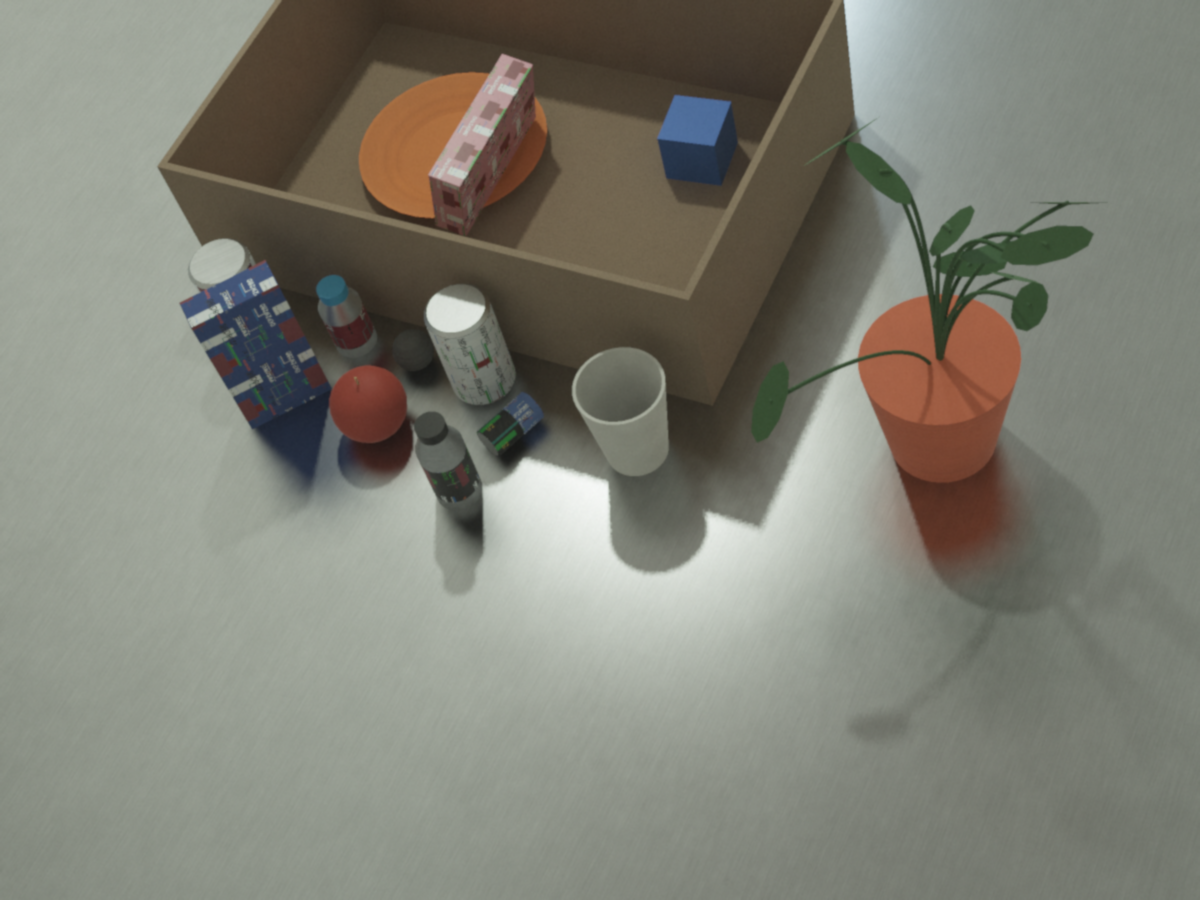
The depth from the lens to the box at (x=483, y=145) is 1.91 m.
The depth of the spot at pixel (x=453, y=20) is 2.14 m.
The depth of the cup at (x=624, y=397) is 1.78 m.
